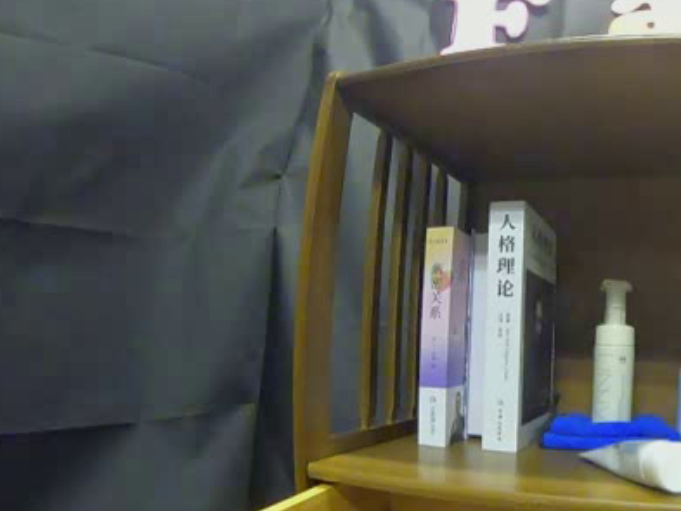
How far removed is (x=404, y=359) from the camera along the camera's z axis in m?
0.569

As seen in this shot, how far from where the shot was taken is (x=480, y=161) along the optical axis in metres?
0.687

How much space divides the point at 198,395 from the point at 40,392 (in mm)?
286

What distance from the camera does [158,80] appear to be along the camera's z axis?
1.105 m

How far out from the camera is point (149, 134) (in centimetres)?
106.2

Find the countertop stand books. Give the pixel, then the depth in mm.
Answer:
(499, 328), 498 mm

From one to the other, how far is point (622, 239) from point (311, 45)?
118.9 centimetres

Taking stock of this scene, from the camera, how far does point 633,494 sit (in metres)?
0.301

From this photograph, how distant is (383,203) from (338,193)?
0.082 meters

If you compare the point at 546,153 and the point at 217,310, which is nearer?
the point at 546,153

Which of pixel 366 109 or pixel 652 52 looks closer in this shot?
pixel 652 52

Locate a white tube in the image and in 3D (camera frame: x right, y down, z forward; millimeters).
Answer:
(647, 463), at (196, 152, 304)

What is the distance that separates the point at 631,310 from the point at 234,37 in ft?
3.856

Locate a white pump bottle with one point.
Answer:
[614, 354]

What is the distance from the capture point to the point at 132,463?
0.846 metres

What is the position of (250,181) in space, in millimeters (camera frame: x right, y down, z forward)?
(-194, -181, 1178)

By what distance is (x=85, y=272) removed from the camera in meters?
0.894

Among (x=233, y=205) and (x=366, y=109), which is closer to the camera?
(x=366, y=109)

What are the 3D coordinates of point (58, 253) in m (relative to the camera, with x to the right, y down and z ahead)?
(-0.473, -0.034, 0.862)

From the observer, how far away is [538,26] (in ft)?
5.067
